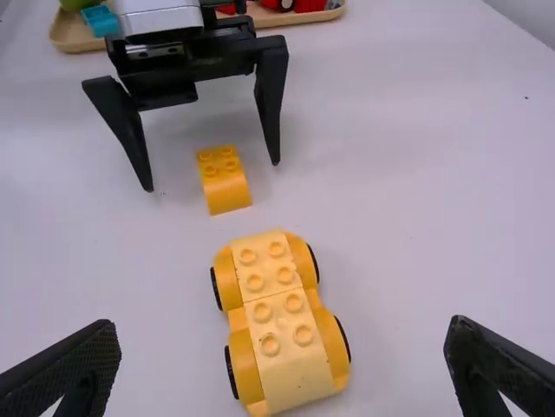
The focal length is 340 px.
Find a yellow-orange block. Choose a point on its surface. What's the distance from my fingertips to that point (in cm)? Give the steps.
Where the fingertips would meet: at (281, 337), depth: about 9.5 cm
Yellow-orange block: at (222, 174), depth: about 24.9 cm
Forward = object depth - fingertip depth = 24.9 - 9.5 = 15.4 cm
Right of the fingertips: about -4.2 cm
Down from the fingertips: about -6.3 cm
Straight-line distance = sqrt(forward^2 + right^2 + down^2) = sqrt(15.4^2 + (-4.2)^2 + (-6.3)^2) = 17.2 cm
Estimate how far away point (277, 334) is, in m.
0.158
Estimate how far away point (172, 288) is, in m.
0.217
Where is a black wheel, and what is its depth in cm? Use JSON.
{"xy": [226, 351], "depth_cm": 16.8}
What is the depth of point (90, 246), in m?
0.238
